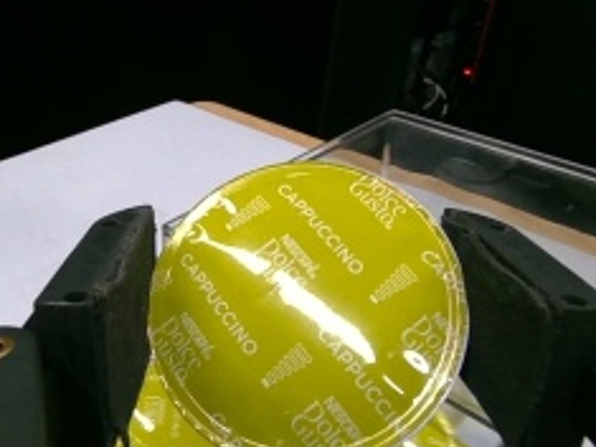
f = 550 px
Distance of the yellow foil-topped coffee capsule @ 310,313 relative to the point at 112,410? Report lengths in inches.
approx. 1.2 inches
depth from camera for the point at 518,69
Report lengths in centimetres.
approx. 173.3 centimetres
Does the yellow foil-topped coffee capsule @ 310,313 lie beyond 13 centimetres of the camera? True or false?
false
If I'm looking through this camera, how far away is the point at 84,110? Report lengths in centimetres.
approx. 117.9 centimetres
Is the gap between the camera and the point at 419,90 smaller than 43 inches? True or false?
false
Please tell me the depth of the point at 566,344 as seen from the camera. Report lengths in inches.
approx. 2.8 inches
